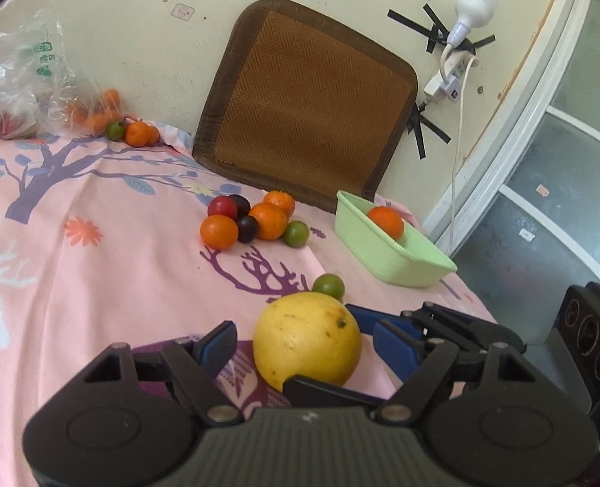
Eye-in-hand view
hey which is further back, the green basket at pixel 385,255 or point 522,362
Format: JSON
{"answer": "green basket at pixel 385,255"}

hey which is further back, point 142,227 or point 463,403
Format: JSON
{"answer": "point 142,227"}

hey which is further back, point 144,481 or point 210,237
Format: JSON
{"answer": "point 210,237"}

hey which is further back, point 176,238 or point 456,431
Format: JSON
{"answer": "point 176,238"}

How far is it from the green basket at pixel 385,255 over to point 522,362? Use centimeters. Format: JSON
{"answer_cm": 27.6}

